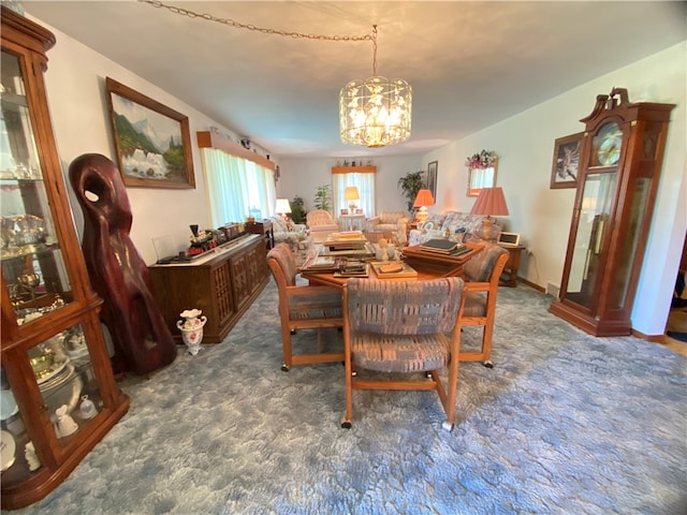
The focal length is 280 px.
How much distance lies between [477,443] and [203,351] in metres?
2.07

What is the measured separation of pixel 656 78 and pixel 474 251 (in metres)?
2.12

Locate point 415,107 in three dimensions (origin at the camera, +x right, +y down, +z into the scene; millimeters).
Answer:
(902, -1865, 3449)

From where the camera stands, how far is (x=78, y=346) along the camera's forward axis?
4.84 feet

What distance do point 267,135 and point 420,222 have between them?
3.61 m

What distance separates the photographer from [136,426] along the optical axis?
1561mm

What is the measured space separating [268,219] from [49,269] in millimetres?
4324

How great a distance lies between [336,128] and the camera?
4285 mm

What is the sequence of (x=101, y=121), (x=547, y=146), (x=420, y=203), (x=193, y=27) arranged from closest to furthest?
(x=193, y=27) → (x=101, y=121) → (x=547, y=146) → (x=420, y=203)

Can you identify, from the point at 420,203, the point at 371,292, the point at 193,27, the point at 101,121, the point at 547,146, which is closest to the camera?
the point at 371,292

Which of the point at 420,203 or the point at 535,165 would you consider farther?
the point at 420,203

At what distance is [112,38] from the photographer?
1763 mm

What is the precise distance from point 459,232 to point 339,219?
3.32 meters

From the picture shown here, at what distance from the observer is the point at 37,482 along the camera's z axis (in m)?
1.19

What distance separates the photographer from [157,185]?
2508 millimetres

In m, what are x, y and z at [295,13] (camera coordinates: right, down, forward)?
(-0.27, -1.37, 1.55)

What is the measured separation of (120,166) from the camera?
7.00 feet

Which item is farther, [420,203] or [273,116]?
[420,203]

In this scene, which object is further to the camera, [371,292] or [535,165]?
[535,165]

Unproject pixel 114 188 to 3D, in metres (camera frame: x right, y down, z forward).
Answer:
(-1.41, -0.43, 1.71)

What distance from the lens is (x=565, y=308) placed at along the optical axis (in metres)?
2.73

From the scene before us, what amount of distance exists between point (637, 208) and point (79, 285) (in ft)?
12.7

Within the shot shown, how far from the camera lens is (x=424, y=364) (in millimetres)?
1398
